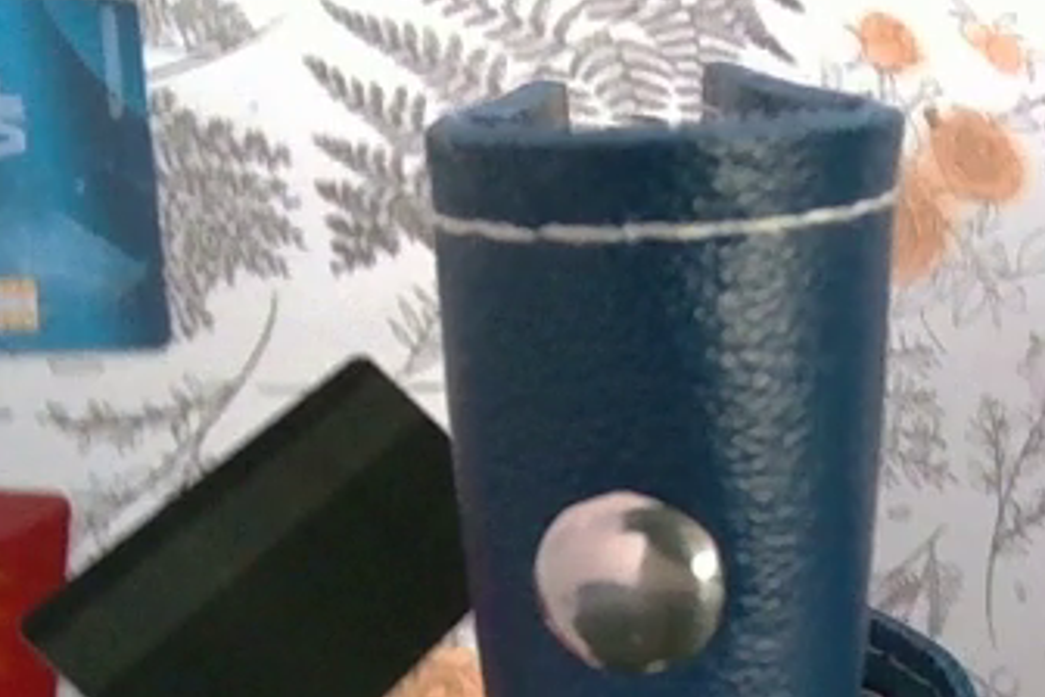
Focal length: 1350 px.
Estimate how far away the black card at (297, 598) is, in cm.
25.0
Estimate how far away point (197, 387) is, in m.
0.26
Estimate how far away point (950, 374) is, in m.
0.33
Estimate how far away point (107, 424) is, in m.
0.25
